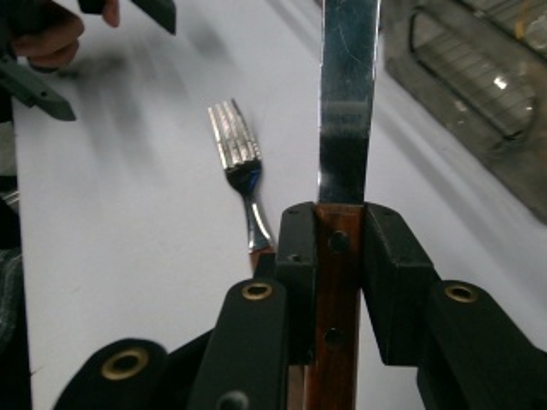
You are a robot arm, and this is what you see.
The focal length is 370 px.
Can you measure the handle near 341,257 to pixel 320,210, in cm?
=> 1.3 cm
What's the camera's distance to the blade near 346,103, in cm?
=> 8.7 cm
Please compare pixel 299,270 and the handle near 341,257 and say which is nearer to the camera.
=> Pixel 299,270
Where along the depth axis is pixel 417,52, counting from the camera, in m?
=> 0.197 m
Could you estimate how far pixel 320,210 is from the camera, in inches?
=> 3.7 in
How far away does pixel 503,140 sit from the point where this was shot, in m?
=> 0.166 m
